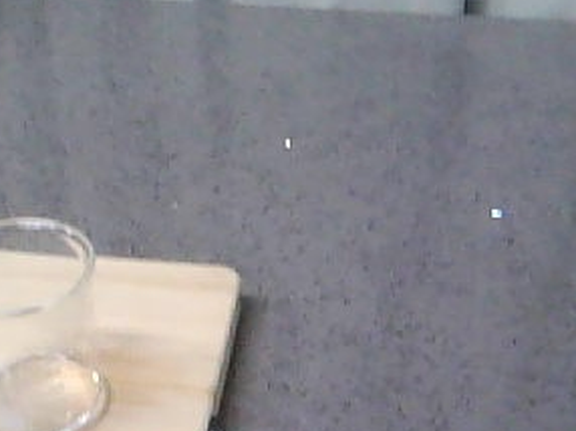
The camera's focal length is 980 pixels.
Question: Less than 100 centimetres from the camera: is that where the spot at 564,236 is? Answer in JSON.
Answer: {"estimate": true}

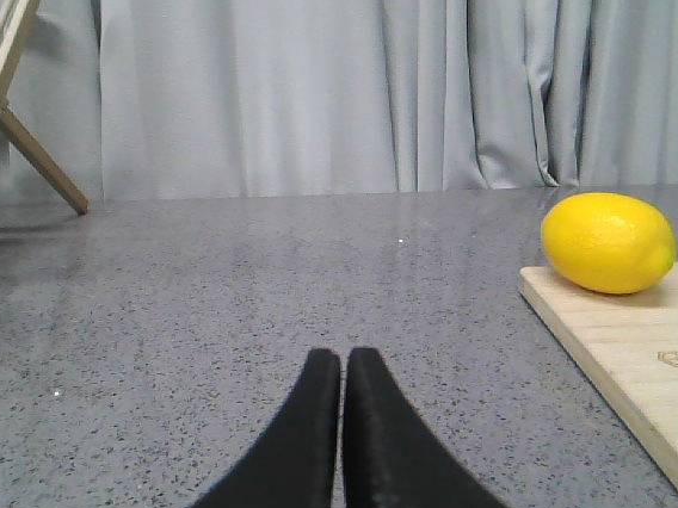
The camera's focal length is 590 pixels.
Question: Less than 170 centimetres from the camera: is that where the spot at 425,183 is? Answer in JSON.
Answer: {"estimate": true}

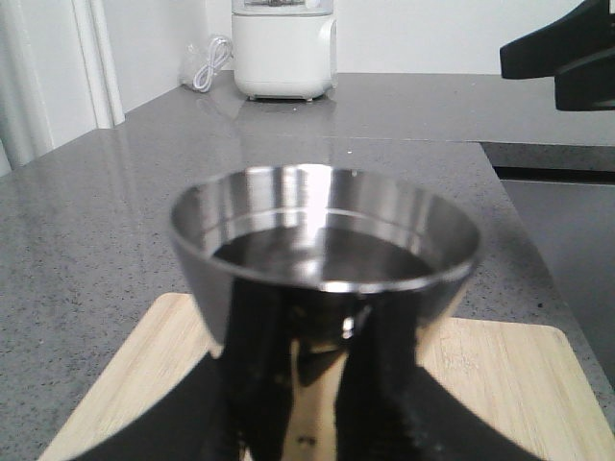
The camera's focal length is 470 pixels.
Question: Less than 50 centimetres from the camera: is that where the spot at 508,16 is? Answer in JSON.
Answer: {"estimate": false}

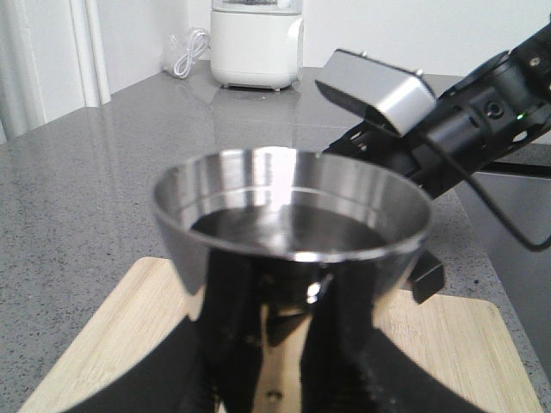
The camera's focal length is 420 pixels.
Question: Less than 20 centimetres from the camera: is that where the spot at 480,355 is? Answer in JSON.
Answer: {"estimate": false}

